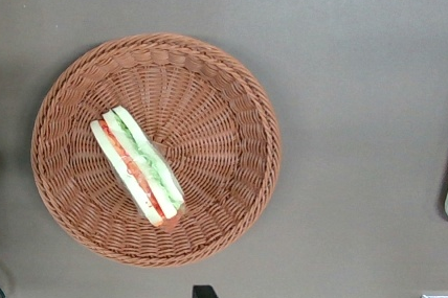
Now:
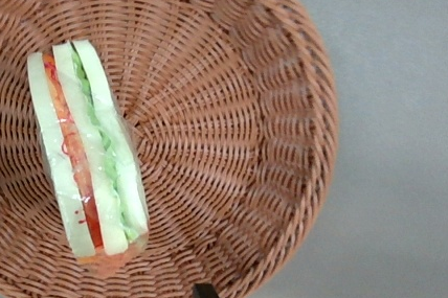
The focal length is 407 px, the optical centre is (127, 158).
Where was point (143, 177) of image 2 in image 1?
[174, 170]
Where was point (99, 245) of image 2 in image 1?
[163, 215]
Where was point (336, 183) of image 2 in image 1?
[293, 137]
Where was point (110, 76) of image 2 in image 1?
[139, 121]
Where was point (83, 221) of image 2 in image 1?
[151, 205]
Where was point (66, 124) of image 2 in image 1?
[125, 158]
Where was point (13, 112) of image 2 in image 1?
[88, 155]
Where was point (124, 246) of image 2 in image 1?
[175, 212]
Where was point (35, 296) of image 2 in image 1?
[133, 256]
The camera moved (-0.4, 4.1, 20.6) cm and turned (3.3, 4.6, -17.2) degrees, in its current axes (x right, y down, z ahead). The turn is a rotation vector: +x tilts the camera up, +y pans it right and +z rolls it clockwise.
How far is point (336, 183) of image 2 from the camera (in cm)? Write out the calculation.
Same point in image 1: (293, 137)
Lens distortion: small
Without the rotation = (293, 137) rotated by (-3.3, -4.6, 17.2) degrees = (252, 204)
Disparity in x = 252 − 336 = -84 px
Pixels from centre = 252 − 127 = 125 px
Depth = (focal length × move right − pixels from centre × move ahead) / disparity = (407 × (-0.4) − 125 × 20.6) / (-84) = (-162.8 − 2575) / (-84) = -2737.8 / (-84) = 32.6 cm
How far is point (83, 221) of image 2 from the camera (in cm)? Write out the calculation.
Same point in image 1: (151, 205)
Lens distortion: small
Without the rotation = (151, 205) rotated by (-3.3, -4.6, 17.2) degrees = (100, 229)
Disparity in x = 100 − 83 = 17 px
Pixels from centre = 100 − 127 = -27 px
Depth = (focal length × move right − pixels from centre × move ahead) / disparity = (407 × (-0.4) − (-27) × 20.6) / 17 = (-162.8 − (-556.2)) / 17 = 393.4 / 17 = 23.1 cm
